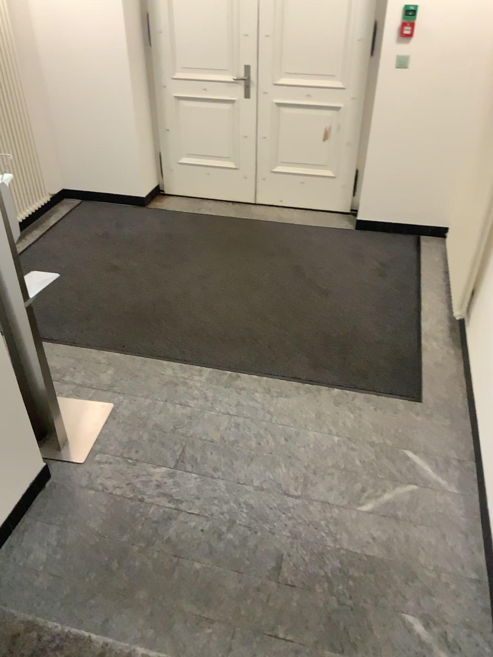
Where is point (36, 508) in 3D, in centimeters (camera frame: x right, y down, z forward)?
(-91, 81, 238)

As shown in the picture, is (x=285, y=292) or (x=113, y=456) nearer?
(x=113, y=456)

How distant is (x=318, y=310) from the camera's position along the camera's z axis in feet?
12.0

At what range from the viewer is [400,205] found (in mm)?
4363

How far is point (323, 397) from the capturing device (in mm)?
2969

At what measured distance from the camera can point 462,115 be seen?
3838mm

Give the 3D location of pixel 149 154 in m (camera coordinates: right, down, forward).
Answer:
(-0.83, -1.45, 4.74)

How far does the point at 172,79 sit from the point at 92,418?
3024 millimetres

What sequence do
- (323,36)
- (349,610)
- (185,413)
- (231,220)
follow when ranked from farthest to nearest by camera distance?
(231,220) > (323,36) > (185,413) > (349,610)

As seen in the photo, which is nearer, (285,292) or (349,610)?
(349,610)

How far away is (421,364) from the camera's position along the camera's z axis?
125 inches

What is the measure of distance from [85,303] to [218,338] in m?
1.00

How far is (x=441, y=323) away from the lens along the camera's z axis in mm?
3514

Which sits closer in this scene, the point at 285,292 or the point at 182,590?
the point at 182,590

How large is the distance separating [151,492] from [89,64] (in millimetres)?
3470

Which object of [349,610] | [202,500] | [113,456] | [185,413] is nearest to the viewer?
[349,610]

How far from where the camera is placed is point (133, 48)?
13.9 ft

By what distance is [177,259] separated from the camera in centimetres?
420

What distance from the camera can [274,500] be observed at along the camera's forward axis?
2420 millimetres

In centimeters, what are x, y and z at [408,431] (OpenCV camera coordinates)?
(82, 55, 275)

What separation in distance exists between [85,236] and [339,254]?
206 cm

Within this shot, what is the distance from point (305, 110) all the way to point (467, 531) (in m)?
3.36

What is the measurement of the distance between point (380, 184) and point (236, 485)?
2806 mm
